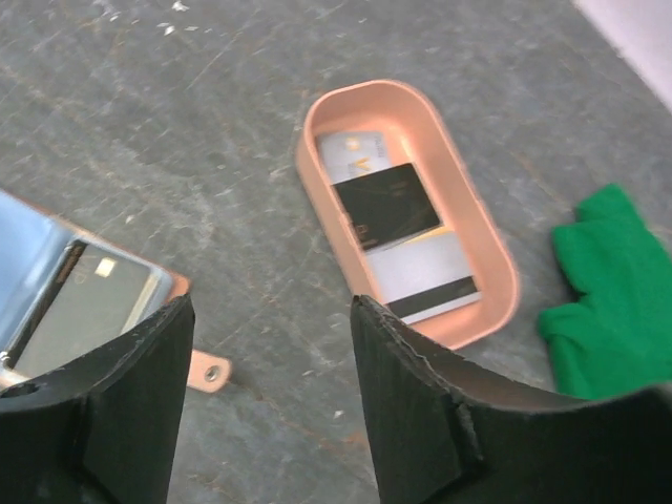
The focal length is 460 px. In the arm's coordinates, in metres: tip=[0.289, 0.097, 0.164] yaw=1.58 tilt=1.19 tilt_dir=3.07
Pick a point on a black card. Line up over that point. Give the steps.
Black card: at (384, 198)
Where the gripper would land: (228, 348)
Error right in the picture: about 0.111 m
Error up in the picture: about 0.109 m
Picture right, in the arm's axes = (cos(yaw), sin(yaw)) = (cos(1.58), sin(1.58)) = (-0.009, 1.000)
Picture up, in the arm's axes = (-sin(yaw), cos(yaw)) = (-1.000, -0.009)
Move = error right * picture right + error up * picture up = 0.111 * (-0.009, 1.000) + 0.109 * (-1.000, -0.009) = (-0.110, 0.110) m
Goal = tip + move = (0.289, 0.097) + (-0.110, 0.110) = (0.179, 0.207) m
Distance to move = sqrt((-0.110)^2 + 0.110^2) = 0.156 m
Lined up before the move (within 0.02 m)? 0.156 >= 0.02, so no
